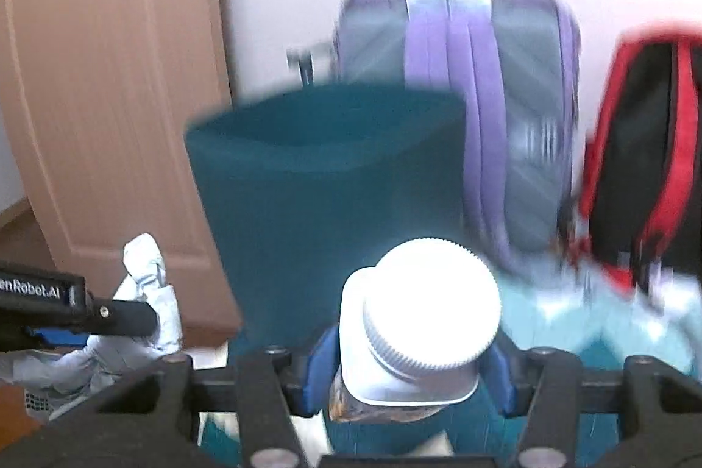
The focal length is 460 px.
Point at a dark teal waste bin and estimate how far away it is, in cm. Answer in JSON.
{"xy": [313, 181], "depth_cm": 29.3}
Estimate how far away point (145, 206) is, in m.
0.92
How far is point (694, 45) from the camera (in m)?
0.49
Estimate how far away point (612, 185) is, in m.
0.58
